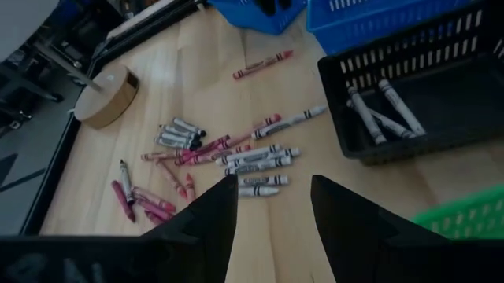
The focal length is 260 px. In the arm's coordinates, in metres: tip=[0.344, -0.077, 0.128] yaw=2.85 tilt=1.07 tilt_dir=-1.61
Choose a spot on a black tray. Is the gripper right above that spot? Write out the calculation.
Black tray: pixel (438, 60)
Spot straight below the gripper: (335, 259)
Gap right in the picture ≈ 0.132 m
Gap up in the picture ≈ 0.159 m
Picture right, in the arm's axes = (cos(yaw), sin(yaw)) = (cos(2.85), sin(2.85)) = (-0.958, 0.287)
Picture up, in the arm's axes = (-sin(yaw), cos(yaw)) = (-0.287, -0.958)
Move = gap right × picture right + gap up × picture up = 0.132 × (-0.958, 0.287) + 0.159 × (-0.287, -0.958) = (-0.172, -0.114) m
Goal = tip + move = (0.344, -0.077) + (-0.172, -0.114) = (0.172, -0.191) m
Distance to move = √((-0.172)² + (-0.114)²) = 0.206 m
Lined up (within 0.02 m)? 0.206 ≥ 0.02, so no
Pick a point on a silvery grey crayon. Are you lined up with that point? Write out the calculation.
Silvery grey crayon: pixel (392, 97)
Spot straight below the gripper: (335, 259)
Gap right in the picture ≈ 0.081 m
Gap up in the picture ≈ 0.123 m
Picture right, in the arm's axes = (cos(yaw), sin(yaw)) = (cos(2.85), sin(2.85)) = (-0.958, 0.287)
Picture up, in the arm's axes = (-sin(yaw), cos(yaw)) = (-0.287, -0.958)
Move = gap right × picture right + gap up × picture up = 0.081 × (-0.958, 0.287) + 0.123 × (-0.287, -0.958) = (-0.113, -0.095) m
Goal = tip + move = (0.344, -0.077) + (-0.113, -0.095) = (0.231, -0.172) m
Distance to move = √((-0.113)² + (-0.095)²) = 0.148 m
Lined up (within 0.02 m)? 0.148 ≥ 0.02, so no
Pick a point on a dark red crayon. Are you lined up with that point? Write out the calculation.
Dark red crayon: pixel (116, 185)
Spot straight below the gripper: (335, 259)
Gap right in the picture ≈ -0.287 m
Gap up in the picture ≈ 0.128 m
Picture right, in the arm's axes = (cos(yaw), sin(yaw)) = (cos(2.85), sin(2.85)) = (-0.958, 0.287)
Picture up, in the arm's axes = (-sin(yaw), cos(yaw)) = (-0.287, -0.958)
Move = gap right × picture right + gap up × picture up = -0.287 × (-0.958, 0.287) + 0.128 × (-0.287, -0.958) = (0.238, -0.205) m
Goal = tip + move = (0.344, -0.077) + (0.238, -0.205) = (0.582, -0.282) m
Distance to move = √(0.238² + (-0.205)²) = 0.314 m
Lined up (within 0.02 m)? 0.314 ≥ 0.02, so no
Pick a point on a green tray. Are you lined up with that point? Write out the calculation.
Green tray: pixel (468, 218)
Spot straight below the gripper: (335, 259)
Gap right in the picture ≈ 0.086 m
Gap up in the picture ≈ 0.006 m
Picture right, in the arm's axes = (cos(yaw), sin(yaw)) = (cos(2.85), sin(2.85)) = (-0.958, 0.287)
Picture up, in the arm's axes = (-sin(yaw), cos(yaw)) = (-0.287, -0.958)
Move = gap right × picture right + gap up × picture up = 0.086 × (-0.958, 0.287) + 0.006 × (-0.287, -0.958) = (-0.084, 0.019) m
Goal = tip + move = (0.344, -0.077) + (-0.084, 0.019) = (0.260, -0.058) m
Distance to move = √((-0.084)² + 0.019²) = 0.086 m
Lined up (within 0.02 m)? 0.086 ≥ 0.02, so no
